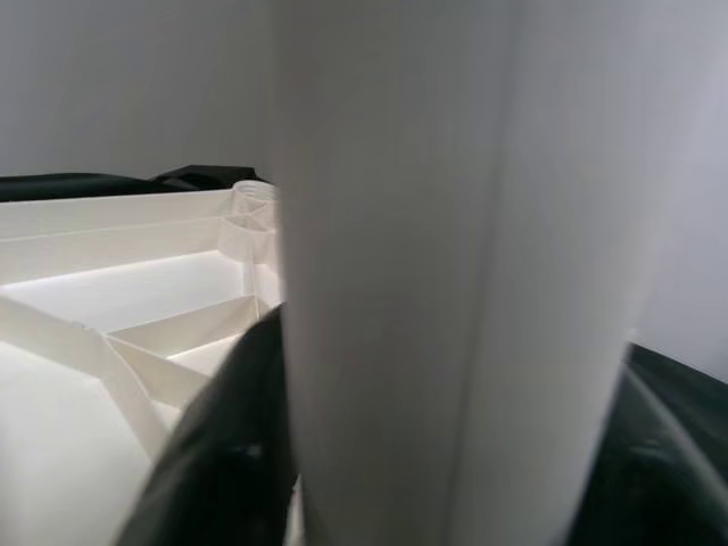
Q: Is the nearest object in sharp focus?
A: No, the large object in the foreground is blurry.
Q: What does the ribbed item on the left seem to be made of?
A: It looks like moulded plastic.
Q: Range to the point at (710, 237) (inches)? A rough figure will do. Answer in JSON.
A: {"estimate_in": 15}
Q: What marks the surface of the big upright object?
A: A faint darker line runs lengthwise down it.
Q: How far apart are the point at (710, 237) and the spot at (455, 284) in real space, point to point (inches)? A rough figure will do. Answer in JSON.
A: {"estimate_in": 18}
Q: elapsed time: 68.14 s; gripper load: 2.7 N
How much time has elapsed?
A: 68.14 s
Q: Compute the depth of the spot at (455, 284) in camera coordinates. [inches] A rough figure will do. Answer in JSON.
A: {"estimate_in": 2}
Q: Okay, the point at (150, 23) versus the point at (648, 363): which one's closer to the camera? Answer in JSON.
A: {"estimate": "point at (648, 363)"}
